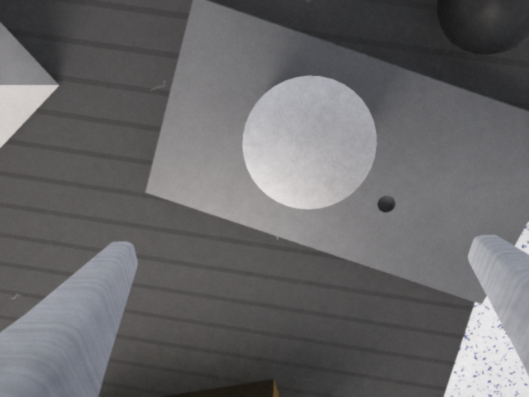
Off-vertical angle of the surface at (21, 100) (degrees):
0 deg
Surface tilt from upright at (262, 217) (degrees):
90 deg
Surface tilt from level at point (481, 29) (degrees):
50 deg
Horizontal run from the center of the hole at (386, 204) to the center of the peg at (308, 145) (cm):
5.0 cm
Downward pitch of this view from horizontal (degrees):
74 deg
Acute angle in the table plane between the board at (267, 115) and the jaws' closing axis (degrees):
19 deg
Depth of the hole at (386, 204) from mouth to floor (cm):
0.7 cm
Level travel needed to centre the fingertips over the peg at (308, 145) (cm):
2.6 cm
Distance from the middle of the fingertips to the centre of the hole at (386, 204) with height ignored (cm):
4.1 cm
